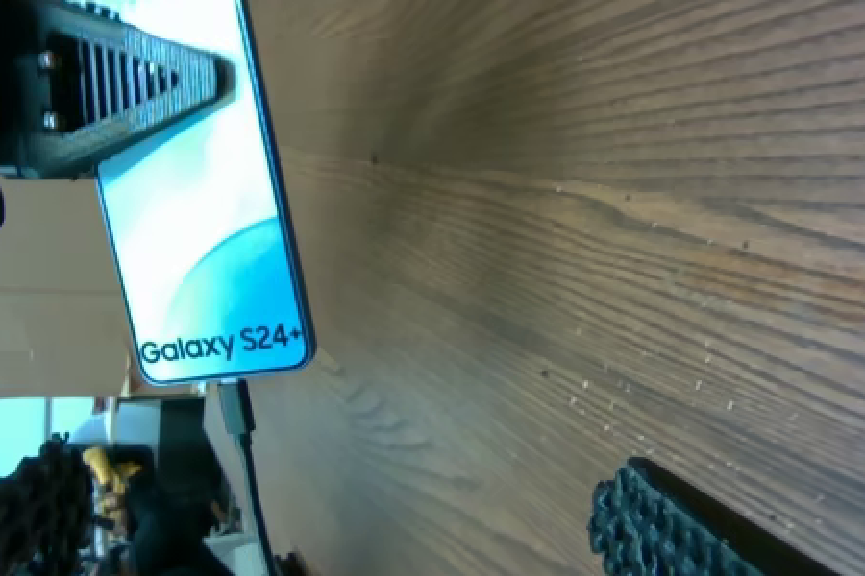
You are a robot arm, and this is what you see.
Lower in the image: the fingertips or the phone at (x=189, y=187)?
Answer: the fingertips
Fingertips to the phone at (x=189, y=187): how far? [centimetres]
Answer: 16.0 centimetres
